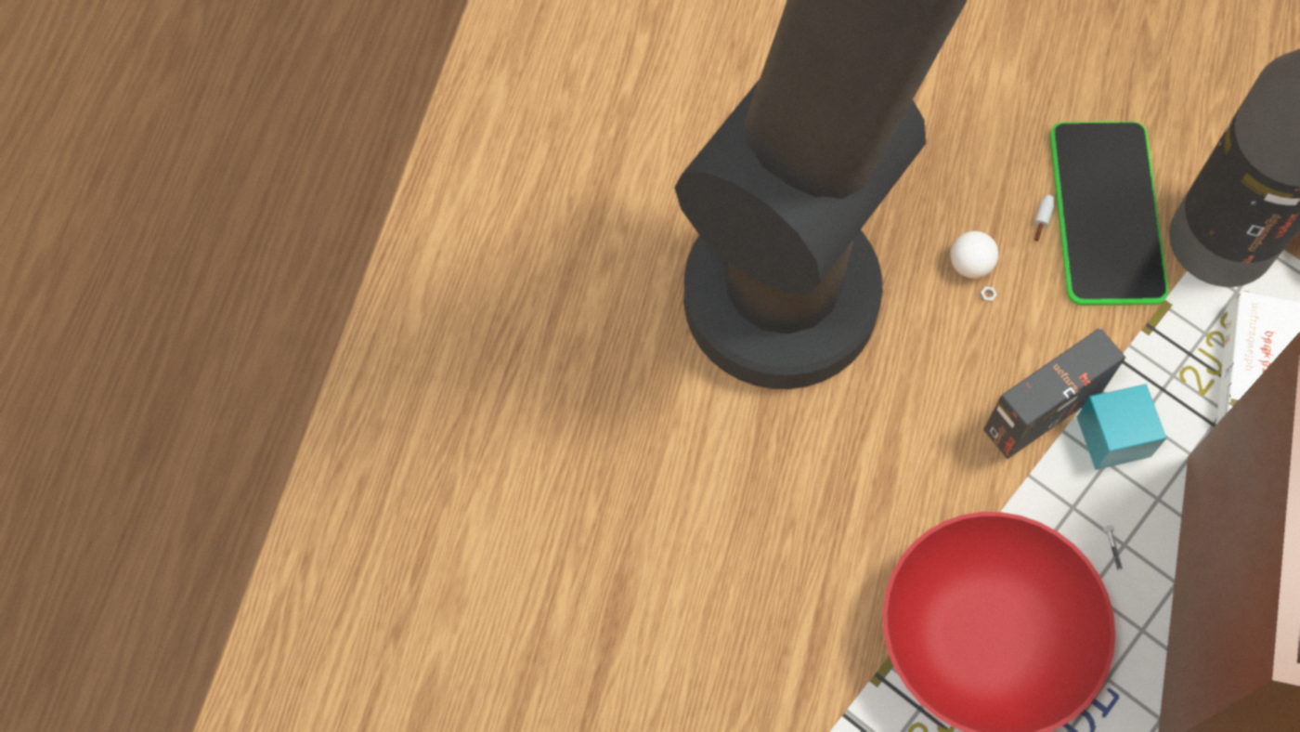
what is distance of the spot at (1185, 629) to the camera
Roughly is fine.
~104 cm.
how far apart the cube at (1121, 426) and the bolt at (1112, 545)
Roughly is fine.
~8 cm.
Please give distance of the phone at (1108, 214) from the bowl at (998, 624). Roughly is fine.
~31 cm.
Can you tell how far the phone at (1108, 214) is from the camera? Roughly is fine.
~119 cm.
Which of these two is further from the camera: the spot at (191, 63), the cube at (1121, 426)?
The spot at (191, 63).
